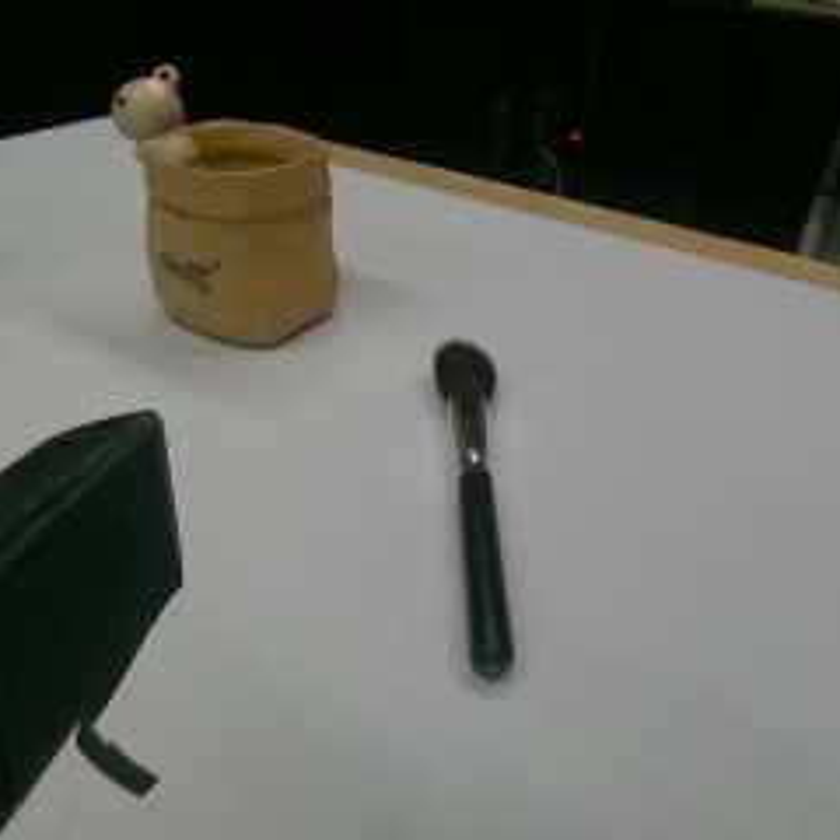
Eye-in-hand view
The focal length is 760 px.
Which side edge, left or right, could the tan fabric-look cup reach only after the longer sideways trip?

right

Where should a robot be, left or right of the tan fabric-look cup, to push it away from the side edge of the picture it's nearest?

left

